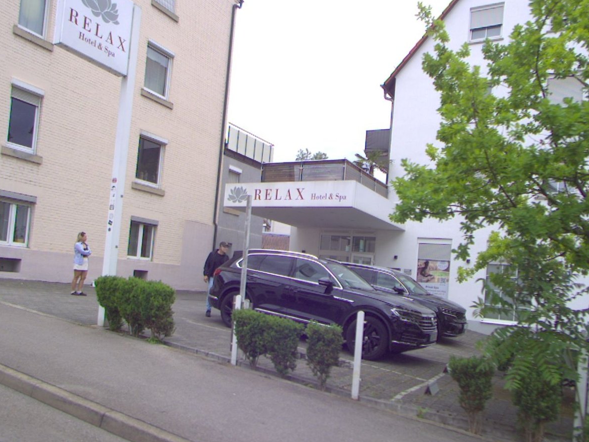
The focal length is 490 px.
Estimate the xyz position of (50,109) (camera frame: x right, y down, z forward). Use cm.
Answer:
(-722, -314, 1490)

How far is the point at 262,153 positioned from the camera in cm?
2433

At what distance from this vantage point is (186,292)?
1963cm

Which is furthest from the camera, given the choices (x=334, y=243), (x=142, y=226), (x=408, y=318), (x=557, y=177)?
(x=334, y=243)

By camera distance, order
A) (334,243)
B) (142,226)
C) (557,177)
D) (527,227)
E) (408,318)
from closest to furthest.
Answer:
(527,227) < (557,177) < (408,318) < (142,226) < (334,243)

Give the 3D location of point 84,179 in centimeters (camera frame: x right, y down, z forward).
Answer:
(-670, -125, 1584)

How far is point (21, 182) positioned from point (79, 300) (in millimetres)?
4844

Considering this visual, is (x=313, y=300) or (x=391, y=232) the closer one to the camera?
(x=313, y=300)

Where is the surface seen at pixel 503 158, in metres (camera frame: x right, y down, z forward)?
(2.14, -0.61, 5.09)

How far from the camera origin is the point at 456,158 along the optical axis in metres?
5.17

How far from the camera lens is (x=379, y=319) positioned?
9.00 metres

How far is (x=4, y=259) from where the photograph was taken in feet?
46.1

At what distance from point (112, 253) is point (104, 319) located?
1048mm

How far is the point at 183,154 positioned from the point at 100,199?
14.3ft

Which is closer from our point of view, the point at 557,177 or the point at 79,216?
the point at 557,177

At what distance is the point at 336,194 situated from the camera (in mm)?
14793

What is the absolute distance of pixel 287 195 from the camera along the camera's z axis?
15.7m

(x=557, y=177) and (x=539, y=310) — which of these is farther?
(x=557, y=177)

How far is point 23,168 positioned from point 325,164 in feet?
29.5

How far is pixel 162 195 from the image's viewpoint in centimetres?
1867

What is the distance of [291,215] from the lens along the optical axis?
57.5ft

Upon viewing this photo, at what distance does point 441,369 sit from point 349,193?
6.93m

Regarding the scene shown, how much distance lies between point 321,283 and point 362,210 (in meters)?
6.30
